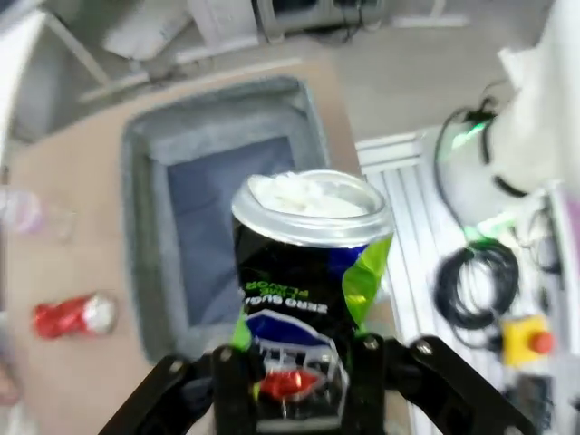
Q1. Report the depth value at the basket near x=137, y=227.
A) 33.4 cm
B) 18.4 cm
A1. A

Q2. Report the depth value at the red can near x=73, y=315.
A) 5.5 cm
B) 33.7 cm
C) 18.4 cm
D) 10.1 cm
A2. B

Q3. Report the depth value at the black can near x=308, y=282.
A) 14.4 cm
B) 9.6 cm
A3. B

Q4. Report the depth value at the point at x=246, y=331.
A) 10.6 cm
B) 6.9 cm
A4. A

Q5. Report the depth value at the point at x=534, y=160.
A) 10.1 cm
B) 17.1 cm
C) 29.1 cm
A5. C

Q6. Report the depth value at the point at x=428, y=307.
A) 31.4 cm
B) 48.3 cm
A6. B

